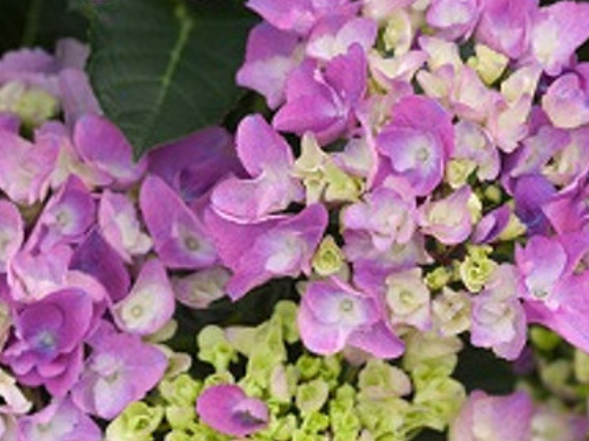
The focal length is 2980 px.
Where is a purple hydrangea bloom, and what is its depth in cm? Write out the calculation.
Pixel: (51, 339)
Endpoints: (28, 385), (78, 290)
Span in pixels = √((78 - 28)² + (385 - 290)²) = 107 px
Real span ≈ 2.5 cm
Distance = focal length · real span / span in pixels = 2980 · 2.5 / 107 = 69.6 cm
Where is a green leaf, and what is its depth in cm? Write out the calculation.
Pixel: (163, 64)
Endpoints: (94, 18), (231, 107)
Span in pixels = √((231 - 94)² + (107 - 18)²) = 163 px
Real span ≈ 4.2 cm
Distance = focal length · real span / span in pixels = 2980 · 4.2 / 163 = 76.8 cm
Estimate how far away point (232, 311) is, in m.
0.75
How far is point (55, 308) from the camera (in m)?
0.70
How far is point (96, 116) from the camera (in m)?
0.75
